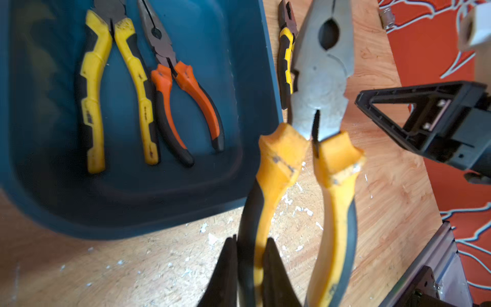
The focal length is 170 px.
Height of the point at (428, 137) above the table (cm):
12
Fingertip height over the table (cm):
9
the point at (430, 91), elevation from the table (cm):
13
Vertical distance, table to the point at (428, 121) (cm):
12
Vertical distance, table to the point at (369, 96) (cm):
9
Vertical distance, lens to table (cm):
18
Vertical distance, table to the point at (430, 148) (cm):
12
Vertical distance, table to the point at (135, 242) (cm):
0
